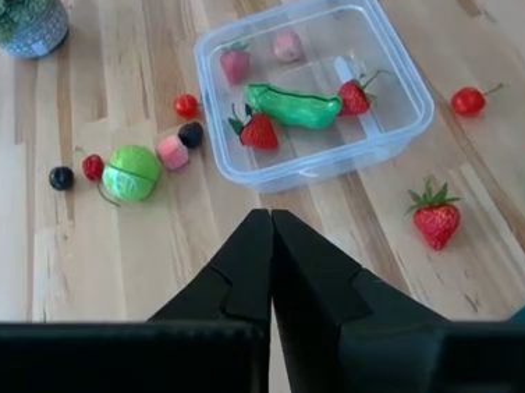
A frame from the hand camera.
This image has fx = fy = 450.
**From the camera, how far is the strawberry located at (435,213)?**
Approximately 12.9 inches.

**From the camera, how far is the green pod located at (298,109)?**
Approximately 16.1 inches.

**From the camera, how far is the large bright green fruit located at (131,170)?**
Approximately 15.9 inches.

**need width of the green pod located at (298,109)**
Best guess: 1.3 inches.

